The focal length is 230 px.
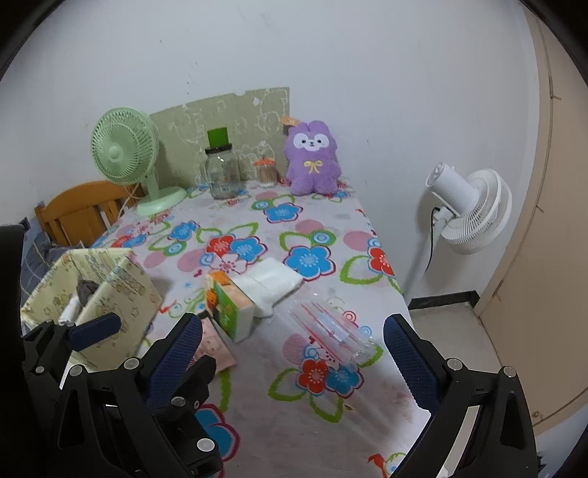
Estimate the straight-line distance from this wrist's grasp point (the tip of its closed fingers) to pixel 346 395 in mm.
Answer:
127

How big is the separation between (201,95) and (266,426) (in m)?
0.762

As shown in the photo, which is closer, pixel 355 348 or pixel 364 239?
pixel 355 348

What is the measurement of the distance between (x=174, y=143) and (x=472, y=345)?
160.9cm

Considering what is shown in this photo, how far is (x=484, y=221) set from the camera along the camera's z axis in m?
0.420

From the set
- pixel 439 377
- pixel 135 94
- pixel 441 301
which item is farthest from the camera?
pixel 441 301

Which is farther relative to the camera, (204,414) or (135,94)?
(135,94)

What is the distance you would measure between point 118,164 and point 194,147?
0.266 metres

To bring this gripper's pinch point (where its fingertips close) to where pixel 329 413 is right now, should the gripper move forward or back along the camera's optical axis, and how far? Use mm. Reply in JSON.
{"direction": "forward", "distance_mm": 41}

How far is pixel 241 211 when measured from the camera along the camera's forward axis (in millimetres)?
507

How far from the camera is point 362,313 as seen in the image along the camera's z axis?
0.264 m

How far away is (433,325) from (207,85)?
1.430 metres

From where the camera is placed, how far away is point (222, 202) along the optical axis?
0.561 meters

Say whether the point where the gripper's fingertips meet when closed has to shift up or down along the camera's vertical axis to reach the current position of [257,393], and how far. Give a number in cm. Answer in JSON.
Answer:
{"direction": "down", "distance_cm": 10.3}

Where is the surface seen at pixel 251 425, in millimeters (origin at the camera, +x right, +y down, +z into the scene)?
(-38, 161, 163)

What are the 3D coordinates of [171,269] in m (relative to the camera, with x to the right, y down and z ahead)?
(-0.208, 0.030, 0.352)

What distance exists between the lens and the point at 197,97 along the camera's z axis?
0.519 metres

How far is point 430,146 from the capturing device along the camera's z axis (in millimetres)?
584

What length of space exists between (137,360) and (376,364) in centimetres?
21.9

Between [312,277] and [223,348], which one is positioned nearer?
[223,348]

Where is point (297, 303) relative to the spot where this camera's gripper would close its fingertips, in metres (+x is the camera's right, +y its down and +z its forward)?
(0.006, 0.029, 0.155)

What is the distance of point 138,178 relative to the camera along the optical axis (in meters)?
0.477

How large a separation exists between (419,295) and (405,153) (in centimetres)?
74.1

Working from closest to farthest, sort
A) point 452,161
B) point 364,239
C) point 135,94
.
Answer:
1. point 364,239
2. point 135,94
3. point 452,161

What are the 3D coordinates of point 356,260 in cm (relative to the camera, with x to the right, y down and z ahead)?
(10.0, 1.4, 34.4)

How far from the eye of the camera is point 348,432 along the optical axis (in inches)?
5.97

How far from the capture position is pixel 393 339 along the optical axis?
9.7cm
